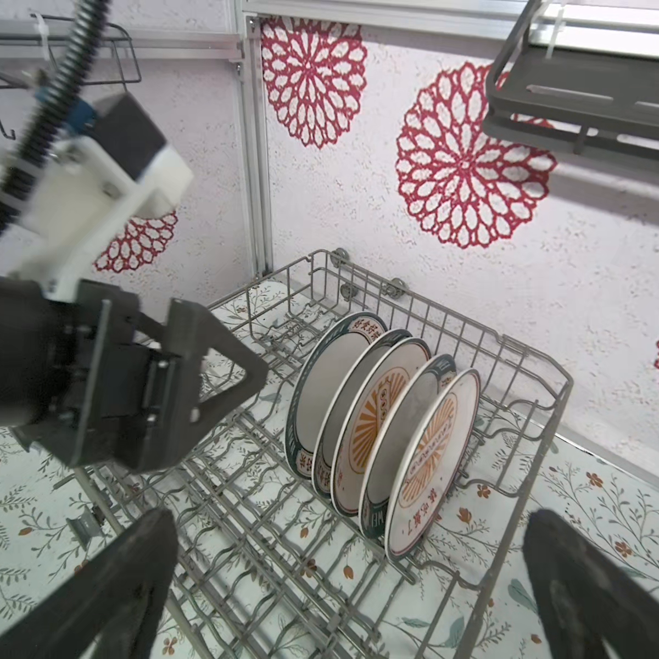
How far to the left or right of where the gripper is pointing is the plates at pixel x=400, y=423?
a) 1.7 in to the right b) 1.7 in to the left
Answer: a
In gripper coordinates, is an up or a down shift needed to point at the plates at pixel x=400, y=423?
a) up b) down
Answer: b
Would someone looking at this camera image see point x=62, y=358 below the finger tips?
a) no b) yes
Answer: a
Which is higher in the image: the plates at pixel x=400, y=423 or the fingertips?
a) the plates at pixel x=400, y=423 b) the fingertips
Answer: a
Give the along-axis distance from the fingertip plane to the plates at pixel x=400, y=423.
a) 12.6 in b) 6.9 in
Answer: b
